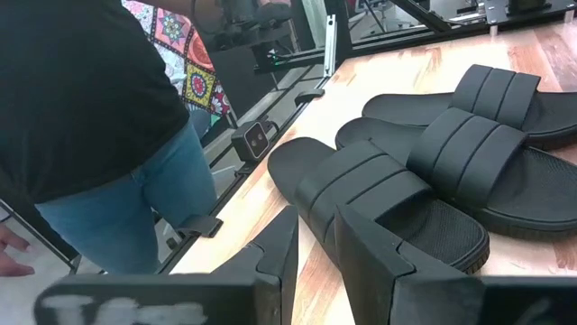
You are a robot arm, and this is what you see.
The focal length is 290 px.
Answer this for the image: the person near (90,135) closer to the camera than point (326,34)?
yes
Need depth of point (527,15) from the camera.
52.6cm
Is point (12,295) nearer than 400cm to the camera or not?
yes
